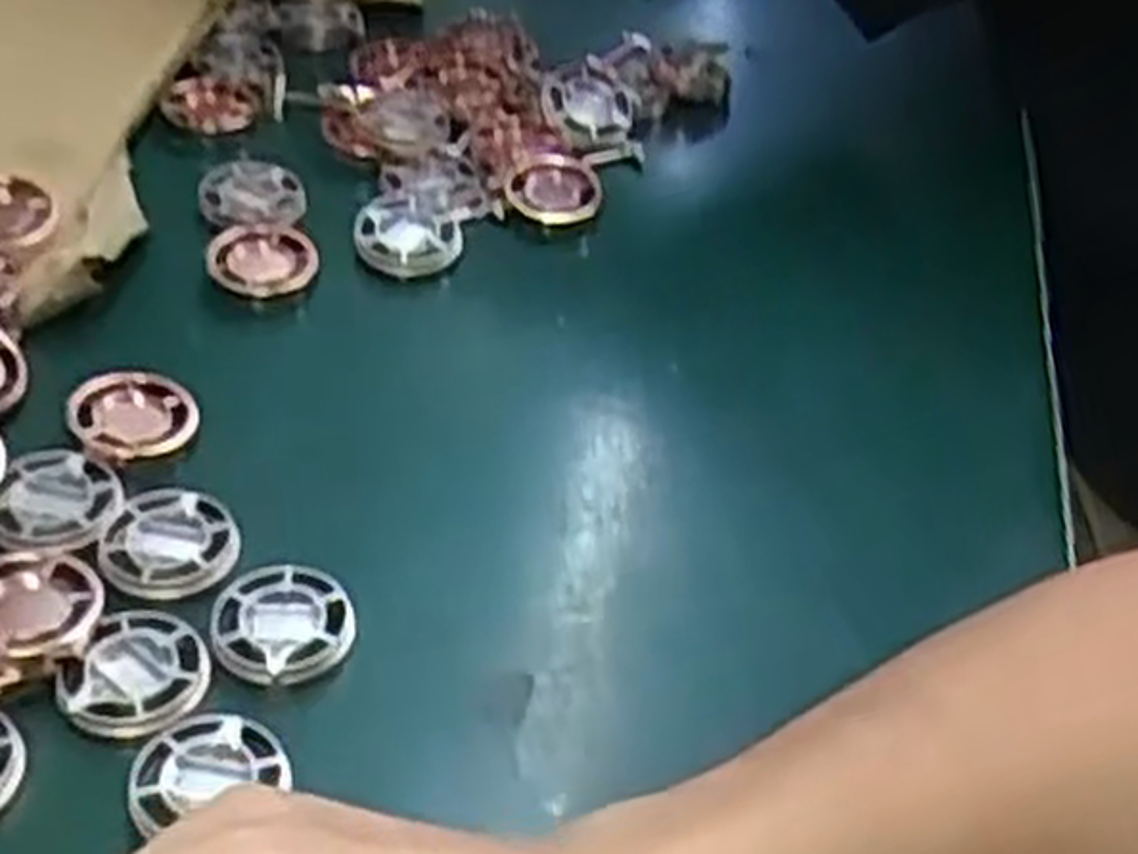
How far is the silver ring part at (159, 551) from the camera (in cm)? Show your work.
Opposite edges: (96, 545), (241, 545)
Physical size ≈ 4.4 cm
Size in the image = 241 - 96 = 145 px
Focal length ≈ 1500 px
Distance = focal length · physical size / size in the image = 1500 · 4.4 / 145 = 45.5 cm
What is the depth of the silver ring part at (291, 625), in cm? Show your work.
Opposite edges: (208, 625), (357, 625)
Physical size ≈ 4.3 cm
Size in the image = 357 - 208 = 149 px
Distance = focal length · physical size / size in the image = 1500 · 4.3 / 149 = 43.3 cm
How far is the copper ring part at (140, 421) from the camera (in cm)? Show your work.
Opposite edges: (64, 415), (201, 415)
Physical size ≈ 4.4 cm
Size in the image = 201 - 64 = 137 px
Distance = focal length · physical size / size in the image = 1500 · 4.4 / 137 = 48.2 cm
